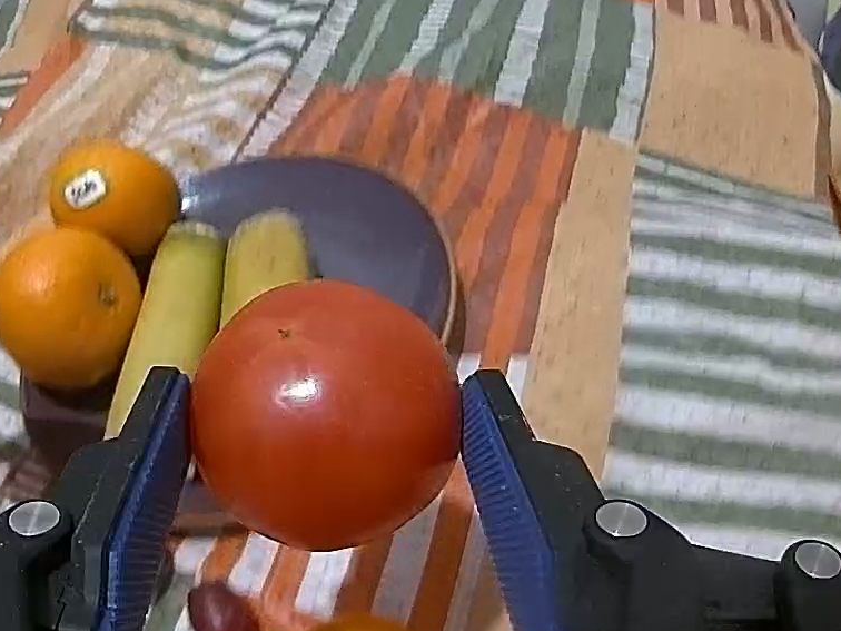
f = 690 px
Input: Would carrying the dark purple plate seen at 368,229 to the tomato seen at 325,395 move it farther from the camera or closer to the camera?
Output: Closer.
Input: Does the tomato seen at 325,395 come in wider than 8cm? Write 1 for yes and 0 for no.
Output: 0
Input: which way does the dark purple plate seen at 368,229 move in the image to get to the tomato seen at 325,395, up or down?
Output: Down.
